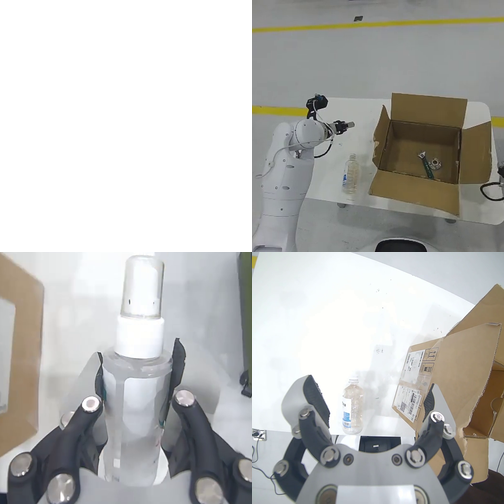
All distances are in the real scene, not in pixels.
[request] Please estimate how far the point at (x=211, y=333) lies from the point at (x=209, y=352). Use a full sentence.
[reply] distance from the point at (x=211, y=333) to the point at (x=209, y=352) is roughly 87 millimetres
[request] The point at (x=43, y=294) is less than 470 millimetres from camera, true? True or false?
[reply] True
[request] Who is nearer to the camera, the point at (x=211, y=333) or the point at (x=186, y=366)? Use a full sentence.
[reply] Of the point at (x=211, y=333) and the point at (x=186, y=366), the camera is closer to the point at (x=186, y=366).
[request] How far does the point at (x=209, y=352) lie from the point of view of this shot? Use a full sentence.
[reply] In this image, the depth of the point at (x=209, y=352) is roughly 850 millimetres.
[request] Report the depth value at the point at (x=88, y=345). Use a full sentence.
[reply] The distance from the camera to the point at (x=88, y=345) comes out to 301 millimetres.
